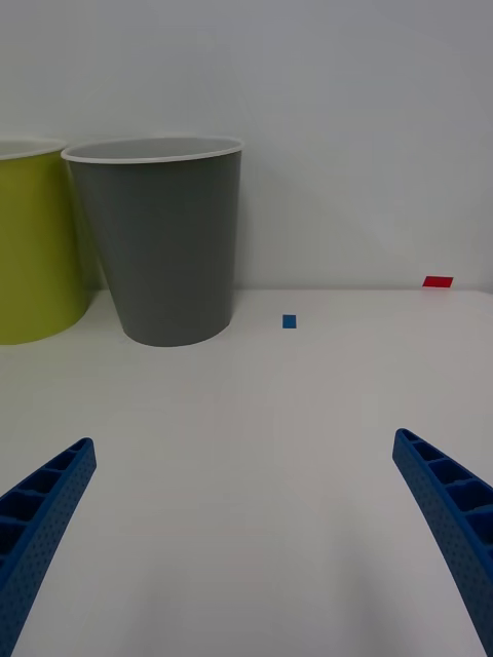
camera distance difference the gray bin seen at [171, 247] vs the spot at pixel [292, 532] - 13.4cm
farther one between the spot at pixel [382, 222] and the spot at pixel [346, 387] - The spot at pixel [382, 222]
lens-to-spot at pixel [111, 464] distance - 35.9cm
the spot at pixel [457, 197] camera range - 57.1cm
camera-to-spot at pixel [288, 327] distance - 55.0cm
lens-to-spot at pixel [375, 174] distance - 55.9cm
straight-line distance the gray bin seen at [171, 247] to the spot at pixel [292, 532] - 30.0cm
